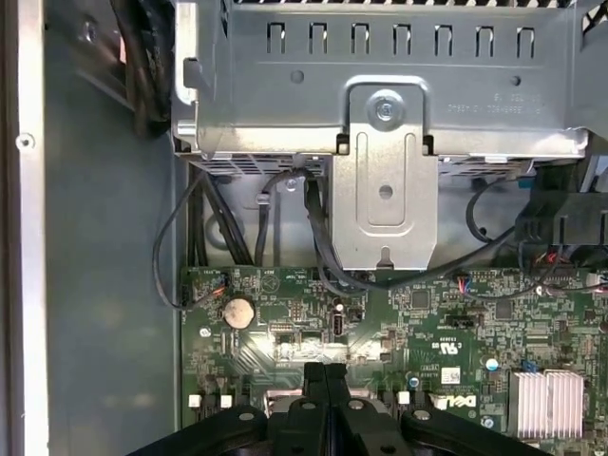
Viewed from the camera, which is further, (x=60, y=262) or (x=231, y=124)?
(x=231, y=124)

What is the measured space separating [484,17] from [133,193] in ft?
0.602

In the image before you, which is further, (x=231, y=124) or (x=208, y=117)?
(x=231, y=124)

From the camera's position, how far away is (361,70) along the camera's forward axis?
170mm

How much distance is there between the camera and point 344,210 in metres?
0.171

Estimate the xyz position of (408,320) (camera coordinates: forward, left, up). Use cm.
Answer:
(25.6, -7.3, -6.0)

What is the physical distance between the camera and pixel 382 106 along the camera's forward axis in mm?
170

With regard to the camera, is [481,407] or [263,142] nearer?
[263,142]

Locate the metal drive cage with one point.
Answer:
(380, 95)

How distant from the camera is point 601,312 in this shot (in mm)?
258

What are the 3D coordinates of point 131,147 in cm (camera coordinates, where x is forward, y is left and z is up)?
(18.2, 8.3, 4.1)

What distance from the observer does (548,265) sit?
0.249 metres

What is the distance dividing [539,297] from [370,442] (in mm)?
223

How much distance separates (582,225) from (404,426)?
14.2cm

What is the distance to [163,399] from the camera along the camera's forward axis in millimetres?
230

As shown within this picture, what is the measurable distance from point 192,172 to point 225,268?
2.65 inches

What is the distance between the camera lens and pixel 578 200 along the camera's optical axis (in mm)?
179

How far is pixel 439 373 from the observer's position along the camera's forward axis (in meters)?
0.257
